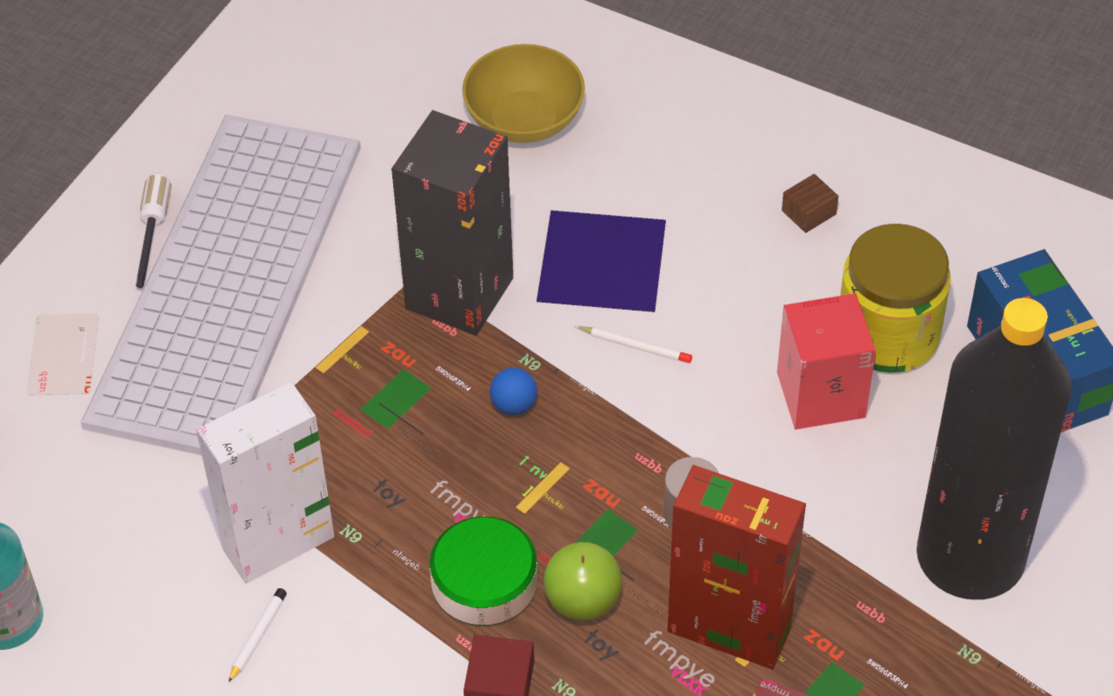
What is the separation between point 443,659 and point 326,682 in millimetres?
92

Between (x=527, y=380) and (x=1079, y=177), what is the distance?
1.50 metres

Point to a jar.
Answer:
(899,292)

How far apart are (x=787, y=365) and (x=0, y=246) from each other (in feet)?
5.11

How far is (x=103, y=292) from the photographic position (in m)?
2.14

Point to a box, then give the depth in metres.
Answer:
[267,481], 1.872 metres

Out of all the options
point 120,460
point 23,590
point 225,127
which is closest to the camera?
point 23,590

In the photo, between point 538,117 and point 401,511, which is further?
point 538,117

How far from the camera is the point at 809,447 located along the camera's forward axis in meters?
2.03

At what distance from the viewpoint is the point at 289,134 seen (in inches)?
87.61

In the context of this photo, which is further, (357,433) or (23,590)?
(357,433)

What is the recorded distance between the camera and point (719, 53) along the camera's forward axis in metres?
2.30

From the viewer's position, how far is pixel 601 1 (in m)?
3.53

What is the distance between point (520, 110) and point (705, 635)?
58.6cm

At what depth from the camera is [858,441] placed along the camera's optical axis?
203.3 cm

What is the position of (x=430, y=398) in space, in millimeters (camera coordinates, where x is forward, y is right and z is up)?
(2064, -106, -43)

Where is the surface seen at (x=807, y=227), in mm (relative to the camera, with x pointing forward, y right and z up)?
(2164, 222, 107)

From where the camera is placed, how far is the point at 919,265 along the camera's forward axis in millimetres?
2014

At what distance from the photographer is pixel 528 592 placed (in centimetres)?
192.2
